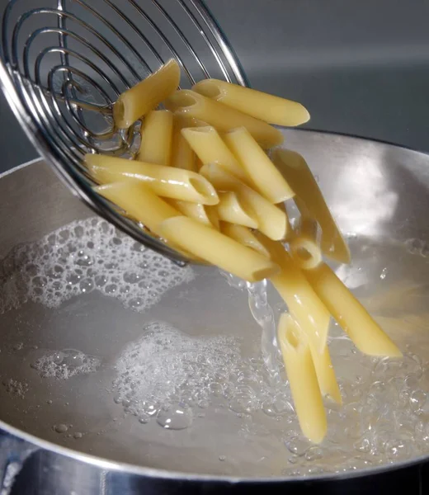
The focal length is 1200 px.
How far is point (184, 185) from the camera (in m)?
0.43
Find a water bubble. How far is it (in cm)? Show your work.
Pixel: (175, 417)
Edge pixels: (157, 419), (192, 417)
Size in the image = sqrt((192 - 157)^2 + (419 - 417)^2) = 35 px
Physical size: about 1.4 cm
Depth = focal length * physical size / size in the image = 1200 * 1.4 / 35 = 48.0 cm
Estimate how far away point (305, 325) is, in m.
0.44
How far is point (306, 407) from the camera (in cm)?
43.7
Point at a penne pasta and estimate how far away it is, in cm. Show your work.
Pixel: (153, 177)
Edge pixels: (85, 161), (217, 195)
Size in the image = sqrt((217 - 85)^2 + (195 - 161)^2) = 136 px
Physical size: about 5.0 cm
Depth = focal length * physical size / size in the image = 1200 * 5.0 / 136 = 44.1 cm
